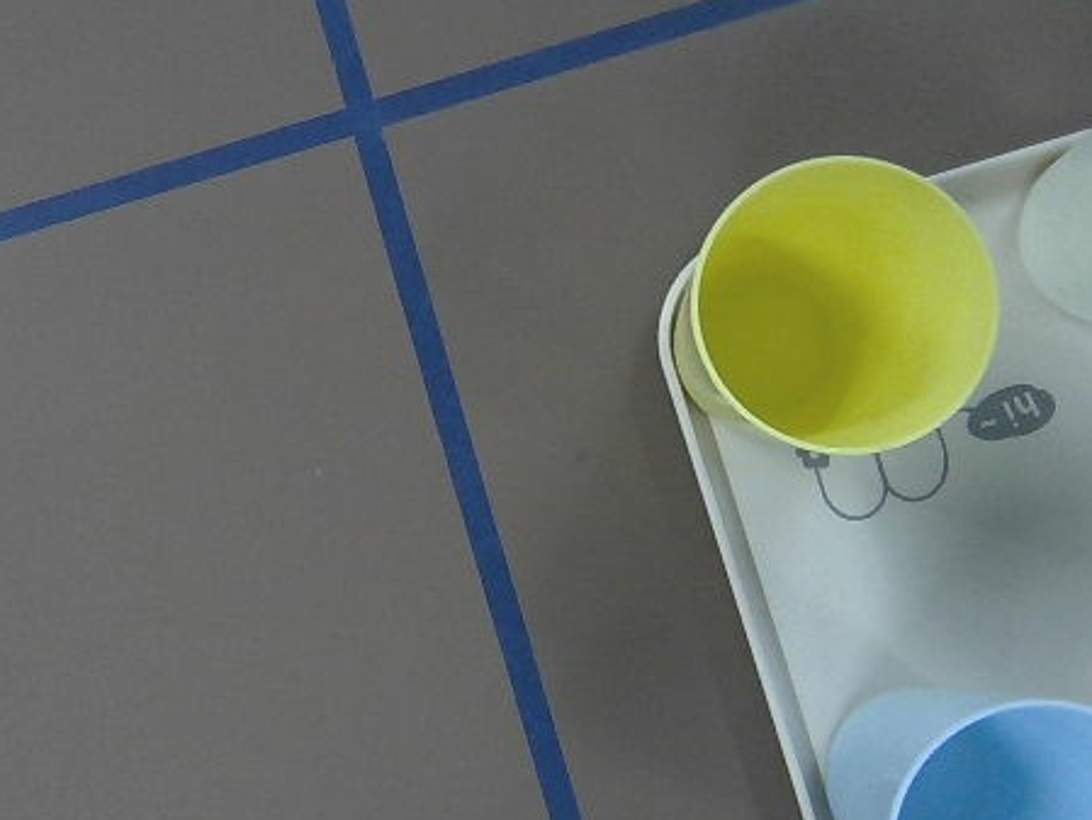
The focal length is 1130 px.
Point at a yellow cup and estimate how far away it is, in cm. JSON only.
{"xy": [837, 319], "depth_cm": 36.3}
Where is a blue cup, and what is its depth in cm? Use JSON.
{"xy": [1000, 818], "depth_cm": 33.7}
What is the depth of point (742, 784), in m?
0.36
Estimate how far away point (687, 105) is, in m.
0.38
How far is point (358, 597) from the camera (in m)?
0.38
